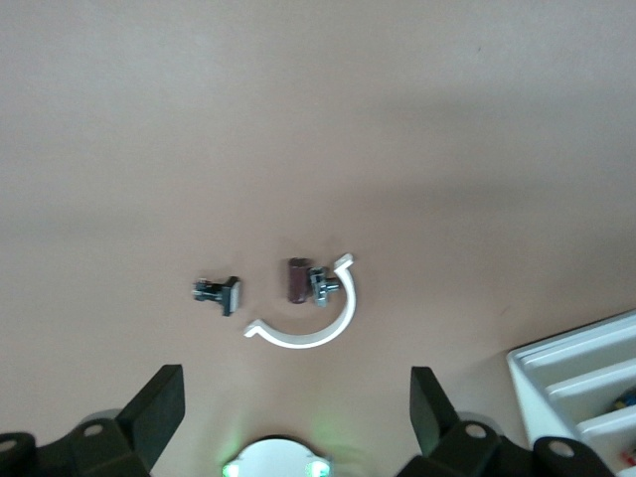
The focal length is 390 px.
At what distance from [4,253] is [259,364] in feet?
1.315

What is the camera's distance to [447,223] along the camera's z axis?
54.3 cm

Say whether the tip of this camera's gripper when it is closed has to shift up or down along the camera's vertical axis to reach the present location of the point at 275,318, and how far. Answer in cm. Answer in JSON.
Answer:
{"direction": "down", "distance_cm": 5.5}

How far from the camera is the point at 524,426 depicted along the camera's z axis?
705 millimetres

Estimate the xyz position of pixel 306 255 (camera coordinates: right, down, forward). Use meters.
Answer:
(-0.021, 0.019, 0.555)

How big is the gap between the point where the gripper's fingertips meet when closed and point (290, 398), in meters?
0.538

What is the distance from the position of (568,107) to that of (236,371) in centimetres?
61.4

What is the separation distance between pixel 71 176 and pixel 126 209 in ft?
0.257

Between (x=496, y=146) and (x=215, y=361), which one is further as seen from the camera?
(x=215, y=361)

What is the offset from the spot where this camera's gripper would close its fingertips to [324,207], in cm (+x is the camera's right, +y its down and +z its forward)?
(1.5, -11.1, 36.3)

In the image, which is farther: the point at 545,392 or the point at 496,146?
the point at 545,392

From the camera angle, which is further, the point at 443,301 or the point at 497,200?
the point at 443,301

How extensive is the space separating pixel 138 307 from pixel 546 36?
0.654m

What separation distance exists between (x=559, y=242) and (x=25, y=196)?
0.748 meters

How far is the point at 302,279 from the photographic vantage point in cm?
54.3

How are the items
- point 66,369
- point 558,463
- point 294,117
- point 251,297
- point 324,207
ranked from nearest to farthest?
point 558,463 → point 294,117 → point 324,207 → point 251,297 → point 66,369

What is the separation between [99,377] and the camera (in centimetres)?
62.7

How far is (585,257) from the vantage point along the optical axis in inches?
22.58

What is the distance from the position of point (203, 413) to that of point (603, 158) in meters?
0.732

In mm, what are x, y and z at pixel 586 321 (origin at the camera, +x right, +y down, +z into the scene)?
(431, 128, 619)

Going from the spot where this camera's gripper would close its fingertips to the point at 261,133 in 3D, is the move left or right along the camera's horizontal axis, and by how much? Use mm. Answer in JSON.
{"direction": "left", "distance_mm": 65}

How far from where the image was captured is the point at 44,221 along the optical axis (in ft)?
1.707

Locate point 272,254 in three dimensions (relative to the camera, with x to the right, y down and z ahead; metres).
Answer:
(-0.069, 0.017, 0.553)

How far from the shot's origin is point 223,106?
0.472 meters

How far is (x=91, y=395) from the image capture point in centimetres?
64.1

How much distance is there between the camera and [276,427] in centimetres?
68.6

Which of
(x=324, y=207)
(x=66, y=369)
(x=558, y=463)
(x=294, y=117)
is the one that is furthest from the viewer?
(x=66, y=369)
